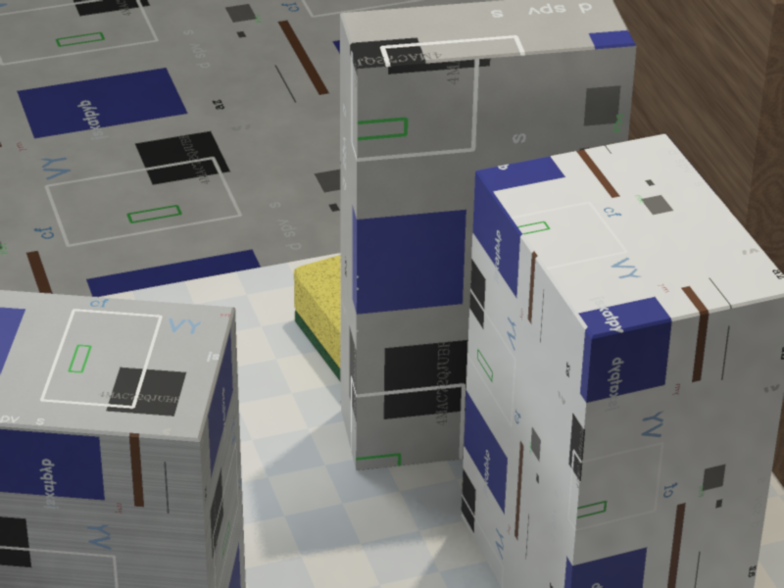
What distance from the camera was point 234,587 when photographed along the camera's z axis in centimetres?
71.8

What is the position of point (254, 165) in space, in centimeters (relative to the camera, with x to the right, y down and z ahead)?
(-15.3, -14.3, 249.7)

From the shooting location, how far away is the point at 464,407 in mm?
850

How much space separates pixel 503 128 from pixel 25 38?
79.03 inches

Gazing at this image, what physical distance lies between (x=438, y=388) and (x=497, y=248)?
0.115m

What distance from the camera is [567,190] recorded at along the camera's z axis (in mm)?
737

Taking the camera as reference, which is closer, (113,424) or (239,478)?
(113,424)

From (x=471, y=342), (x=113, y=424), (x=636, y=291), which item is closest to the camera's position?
(x=113, y=424)

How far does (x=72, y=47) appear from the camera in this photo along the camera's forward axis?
2.694 m

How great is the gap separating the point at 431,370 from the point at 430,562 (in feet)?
0.233

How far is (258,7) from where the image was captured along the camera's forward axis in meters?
2.776

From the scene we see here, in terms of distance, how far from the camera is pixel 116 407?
0.635m

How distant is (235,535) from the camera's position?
71.1cm

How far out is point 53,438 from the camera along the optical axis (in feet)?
2.067

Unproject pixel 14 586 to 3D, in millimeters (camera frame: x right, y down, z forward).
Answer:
(-112, 87, 667)

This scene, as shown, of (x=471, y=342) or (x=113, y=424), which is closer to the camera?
(x=113, y=424)

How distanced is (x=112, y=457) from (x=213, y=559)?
0.054 metres

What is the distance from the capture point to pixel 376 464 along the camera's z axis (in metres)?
0.860

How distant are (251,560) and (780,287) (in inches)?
9.24

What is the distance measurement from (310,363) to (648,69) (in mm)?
936

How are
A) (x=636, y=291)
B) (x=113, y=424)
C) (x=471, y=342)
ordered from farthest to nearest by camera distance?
(x=471, y=342)
(x=636, y=291)
(x=113, y=424)

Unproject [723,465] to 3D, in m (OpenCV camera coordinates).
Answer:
(0.108, 0.056, 0.729)
